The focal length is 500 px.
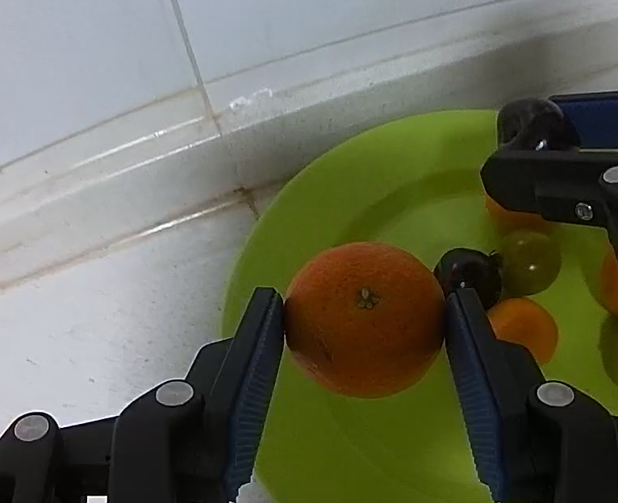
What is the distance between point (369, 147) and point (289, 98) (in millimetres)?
45

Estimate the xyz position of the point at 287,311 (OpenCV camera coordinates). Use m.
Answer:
(-0.005, 0.014, 0.117)

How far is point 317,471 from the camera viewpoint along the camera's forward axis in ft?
0.533

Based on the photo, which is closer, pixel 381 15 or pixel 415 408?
pixel 415 408

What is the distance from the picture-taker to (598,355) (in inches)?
6.88

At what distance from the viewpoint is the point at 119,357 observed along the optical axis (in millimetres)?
213

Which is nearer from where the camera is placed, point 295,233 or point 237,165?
point 295,233

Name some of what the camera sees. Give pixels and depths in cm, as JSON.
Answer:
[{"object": "lime green plate", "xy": [321, 192], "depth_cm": 22.2}, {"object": "dark fruit", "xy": [469, 273], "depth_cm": 17.5}]

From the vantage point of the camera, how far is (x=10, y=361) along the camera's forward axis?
0.714ft

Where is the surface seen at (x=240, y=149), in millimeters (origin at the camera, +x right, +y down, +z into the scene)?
(-33, -47, 228)

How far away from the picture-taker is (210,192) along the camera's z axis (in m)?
0.242

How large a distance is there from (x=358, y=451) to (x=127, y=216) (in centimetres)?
15.5

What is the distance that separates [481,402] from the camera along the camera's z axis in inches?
3.28

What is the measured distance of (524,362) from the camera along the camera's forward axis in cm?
8.7

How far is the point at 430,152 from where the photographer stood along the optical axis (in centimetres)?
22.9

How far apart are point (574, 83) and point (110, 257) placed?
11.46 inches

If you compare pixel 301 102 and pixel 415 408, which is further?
pixel 301 102

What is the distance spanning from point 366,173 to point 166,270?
0.107 metres
